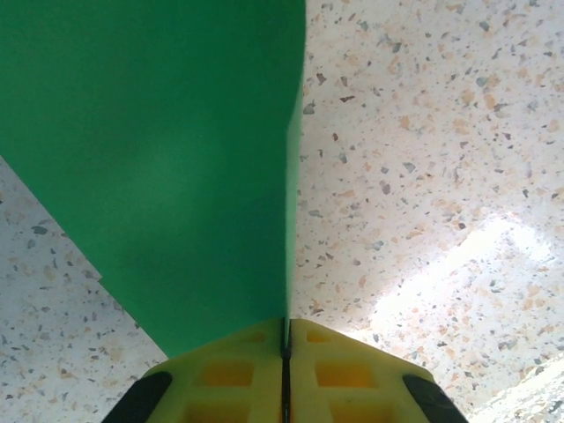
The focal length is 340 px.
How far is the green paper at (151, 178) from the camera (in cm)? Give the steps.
Physical size ~ 8.9 cm
Opposite edges: (21, 178), (296, 178)
Size in the image = 296 - 21 = 275 px
Depth = focal length * physical size / size in the image = 340 * 8.9 / 275 = 11.0 cm
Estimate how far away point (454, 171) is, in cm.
10.7
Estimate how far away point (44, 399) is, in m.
0.12
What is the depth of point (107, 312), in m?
0.12
